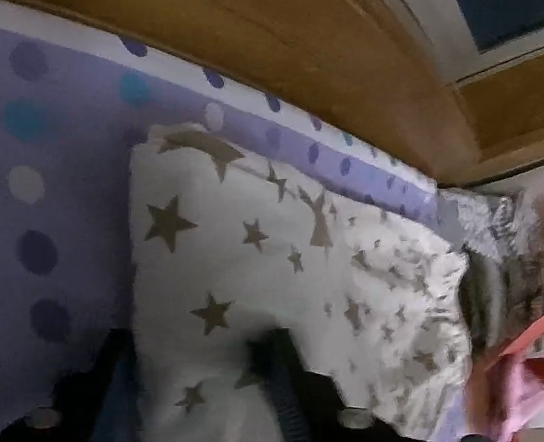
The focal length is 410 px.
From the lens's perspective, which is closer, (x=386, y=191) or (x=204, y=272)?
(x=204, y=272)

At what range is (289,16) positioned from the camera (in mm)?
177

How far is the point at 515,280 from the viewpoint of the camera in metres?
0.596

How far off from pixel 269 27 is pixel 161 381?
0.160 meters

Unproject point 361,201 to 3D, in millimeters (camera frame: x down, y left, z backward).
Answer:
(-14, -64, -289)

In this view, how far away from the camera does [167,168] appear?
4.35 inches

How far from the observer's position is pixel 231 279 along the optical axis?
115 millimetres

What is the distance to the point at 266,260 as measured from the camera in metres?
0.124

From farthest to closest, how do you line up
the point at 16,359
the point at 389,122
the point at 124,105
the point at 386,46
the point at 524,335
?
the point at 524,335 → the point at 389,122 → the point at 386,46 → the point at 124,105 → the point at 16,359

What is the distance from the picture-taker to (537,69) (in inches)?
16.51

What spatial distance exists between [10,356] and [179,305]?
0.050 metres

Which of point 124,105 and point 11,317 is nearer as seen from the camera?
point 11,317

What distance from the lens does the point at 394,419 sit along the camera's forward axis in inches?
9.36

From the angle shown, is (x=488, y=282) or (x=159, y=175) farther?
(x=488, y=282)

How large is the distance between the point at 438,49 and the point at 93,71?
0.396 meters

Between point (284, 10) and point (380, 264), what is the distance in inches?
6.95

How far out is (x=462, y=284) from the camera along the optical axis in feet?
1.923

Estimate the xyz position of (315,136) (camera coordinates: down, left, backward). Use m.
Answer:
(-0.051, -0.027, -0.244)

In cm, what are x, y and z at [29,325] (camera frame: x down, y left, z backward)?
(2.9, 6.6, -9.6)

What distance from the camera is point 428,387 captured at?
0.956 ft

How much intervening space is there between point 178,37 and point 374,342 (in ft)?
0.662

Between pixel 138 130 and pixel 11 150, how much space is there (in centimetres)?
4.9

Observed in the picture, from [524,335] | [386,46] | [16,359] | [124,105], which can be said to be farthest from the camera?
[524,335]
